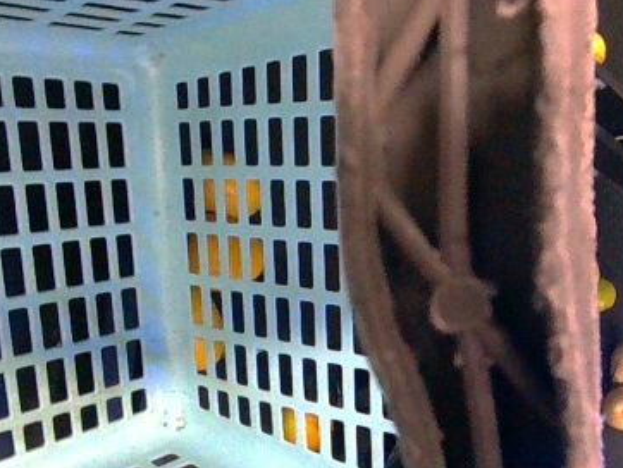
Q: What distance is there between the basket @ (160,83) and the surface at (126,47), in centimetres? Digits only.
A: 2.2
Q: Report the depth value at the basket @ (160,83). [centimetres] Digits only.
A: 34.5
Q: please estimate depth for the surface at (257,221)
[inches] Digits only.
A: 12.9
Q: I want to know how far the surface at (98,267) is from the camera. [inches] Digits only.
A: 13.9
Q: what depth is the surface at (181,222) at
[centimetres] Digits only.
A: 35.6
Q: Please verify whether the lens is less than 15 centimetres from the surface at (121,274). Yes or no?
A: No.
